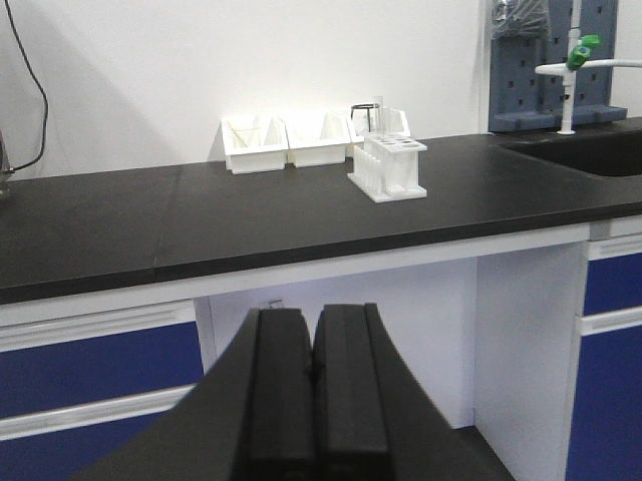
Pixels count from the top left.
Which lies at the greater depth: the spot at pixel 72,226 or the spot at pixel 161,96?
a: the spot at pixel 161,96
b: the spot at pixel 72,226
a
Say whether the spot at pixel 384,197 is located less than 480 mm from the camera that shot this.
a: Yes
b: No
b
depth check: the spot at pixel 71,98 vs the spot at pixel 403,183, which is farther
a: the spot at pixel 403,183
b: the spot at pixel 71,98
b
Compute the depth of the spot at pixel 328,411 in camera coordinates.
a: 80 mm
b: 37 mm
a
